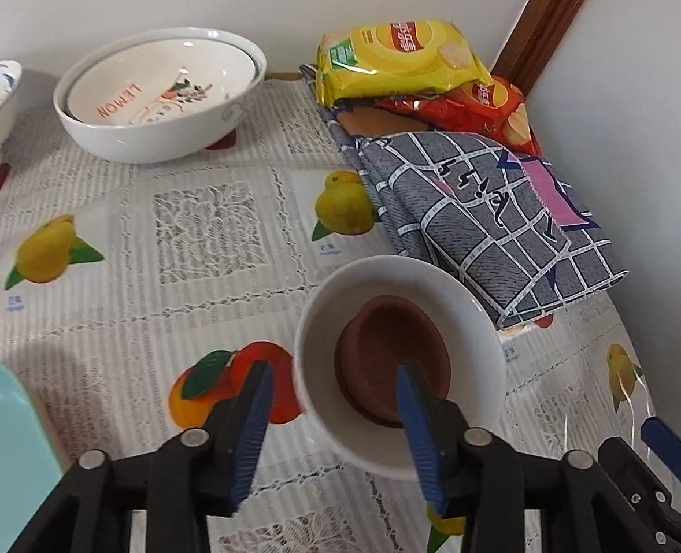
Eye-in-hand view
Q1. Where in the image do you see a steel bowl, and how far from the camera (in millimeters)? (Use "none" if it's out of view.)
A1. none

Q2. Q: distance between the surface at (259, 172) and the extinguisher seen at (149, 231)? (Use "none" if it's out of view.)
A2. none

